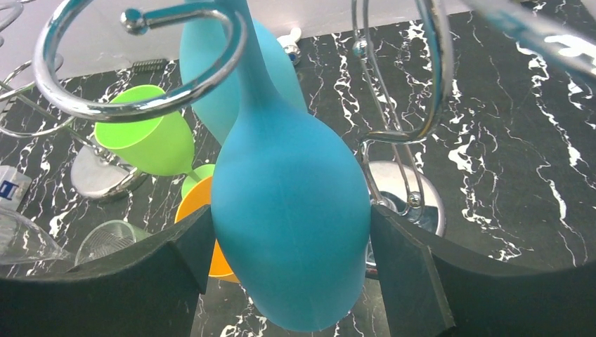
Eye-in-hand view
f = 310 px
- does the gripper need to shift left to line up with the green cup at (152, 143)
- Yes
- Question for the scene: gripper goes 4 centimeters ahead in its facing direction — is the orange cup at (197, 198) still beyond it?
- Yes
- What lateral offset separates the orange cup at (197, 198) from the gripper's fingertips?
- Left: 0.076 meters
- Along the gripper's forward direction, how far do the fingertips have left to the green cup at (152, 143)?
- Approx. 0.135 meters
